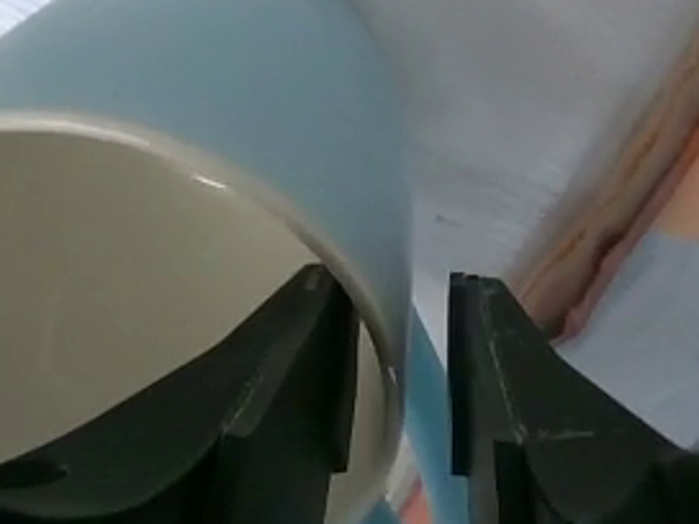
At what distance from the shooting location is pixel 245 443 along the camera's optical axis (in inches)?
3.47

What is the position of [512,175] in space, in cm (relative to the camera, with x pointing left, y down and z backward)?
(-3.7, -1.9, -22.5)

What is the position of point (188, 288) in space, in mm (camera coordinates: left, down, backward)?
(31, 5, -204)

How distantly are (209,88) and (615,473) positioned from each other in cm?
7.7

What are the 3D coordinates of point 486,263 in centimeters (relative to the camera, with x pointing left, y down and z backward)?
(-3.3, 0.0, -23.9)

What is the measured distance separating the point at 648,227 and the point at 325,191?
0.351 ft

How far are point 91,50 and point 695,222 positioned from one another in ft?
0.449

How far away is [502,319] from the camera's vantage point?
120 millimetres

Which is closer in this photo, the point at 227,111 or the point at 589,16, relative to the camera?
the point at 227,111

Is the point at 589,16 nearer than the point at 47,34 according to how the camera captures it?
No

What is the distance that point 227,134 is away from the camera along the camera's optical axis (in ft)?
0.407

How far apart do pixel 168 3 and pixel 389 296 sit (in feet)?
0.181

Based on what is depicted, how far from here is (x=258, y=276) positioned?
20.9 cm

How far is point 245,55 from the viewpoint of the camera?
14.2cm

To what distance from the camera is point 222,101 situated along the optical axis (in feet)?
0.422

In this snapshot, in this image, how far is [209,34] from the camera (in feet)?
0.468

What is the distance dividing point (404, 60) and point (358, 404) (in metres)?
0.092

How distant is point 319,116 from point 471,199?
0.093m

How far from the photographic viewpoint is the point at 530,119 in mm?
216

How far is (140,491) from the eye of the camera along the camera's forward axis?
0.226 feet
